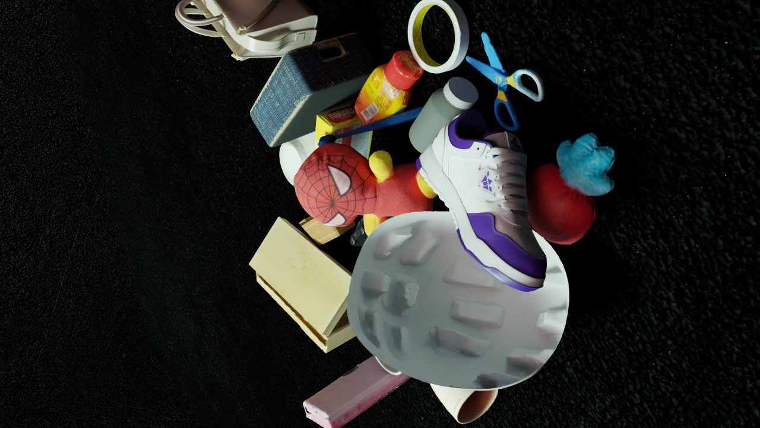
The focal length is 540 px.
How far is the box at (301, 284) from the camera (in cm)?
109.9
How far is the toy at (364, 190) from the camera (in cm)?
80.8
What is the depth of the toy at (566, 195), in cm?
61.6
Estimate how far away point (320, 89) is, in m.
0.823
